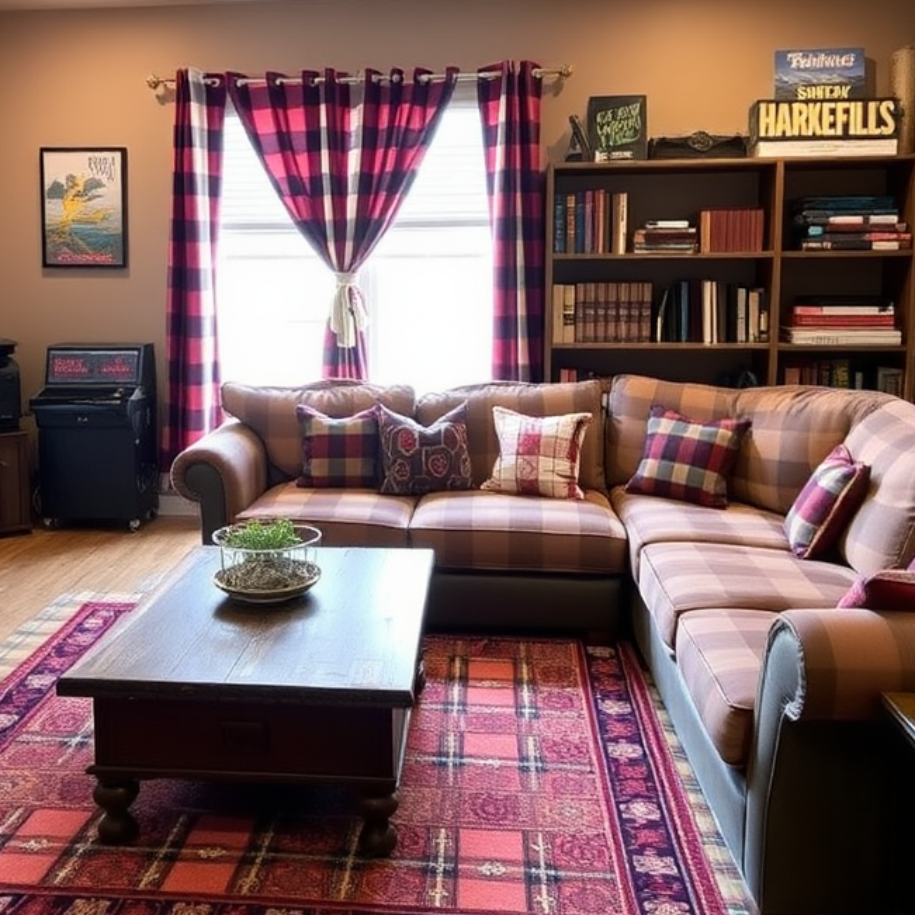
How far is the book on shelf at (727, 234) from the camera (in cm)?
432.8
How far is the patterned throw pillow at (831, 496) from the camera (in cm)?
296.5
